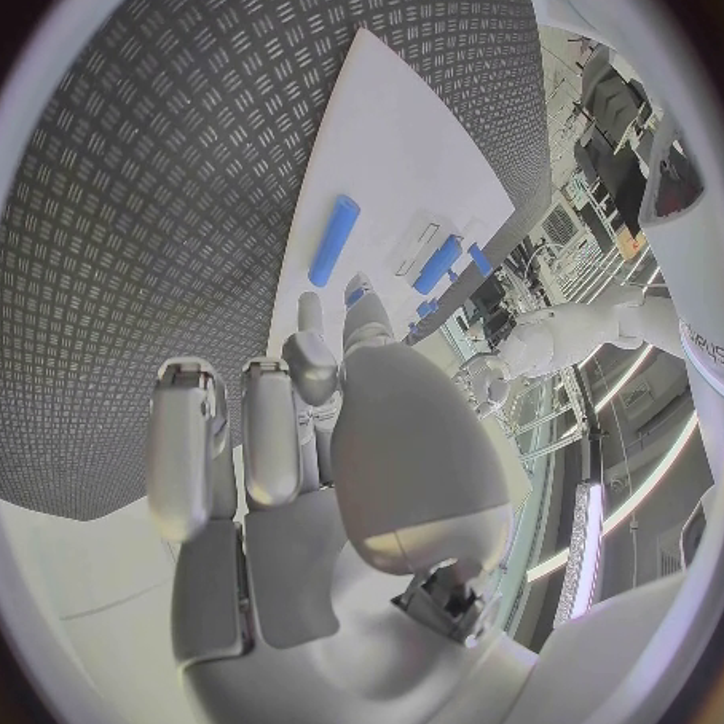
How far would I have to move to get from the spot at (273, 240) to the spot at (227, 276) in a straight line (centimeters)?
about 3.3 cm
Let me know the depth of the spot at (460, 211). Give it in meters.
about 0.199 m
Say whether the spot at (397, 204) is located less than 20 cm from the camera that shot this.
yep
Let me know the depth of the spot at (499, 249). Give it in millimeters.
about 451 mm
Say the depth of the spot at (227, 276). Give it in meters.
about 0.110 m
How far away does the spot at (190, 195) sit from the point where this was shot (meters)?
about 0.063 m
